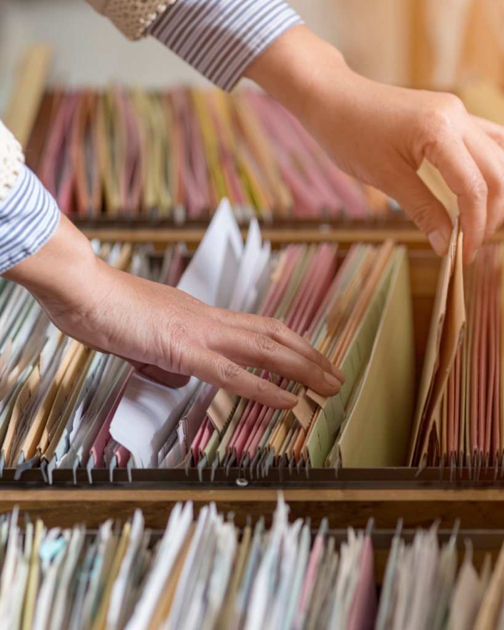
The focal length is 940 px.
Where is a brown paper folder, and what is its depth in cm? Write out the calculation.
Position in the image: (440, 350)
Opposite edges: (418, 464), (457, 226)
Apparent size = sqrt((457 - 418)^2 + (464 - 226)^2) = 241 px
Actual size: about 16.0 cm
Distance from the camera = focal length * actual size / apparent size = 940 * 16.0 / 241 = 62.4 cm
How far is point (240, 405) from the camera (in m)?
0.646
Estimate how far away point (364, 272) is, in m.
0.807
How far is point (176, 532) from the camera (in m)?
0.535
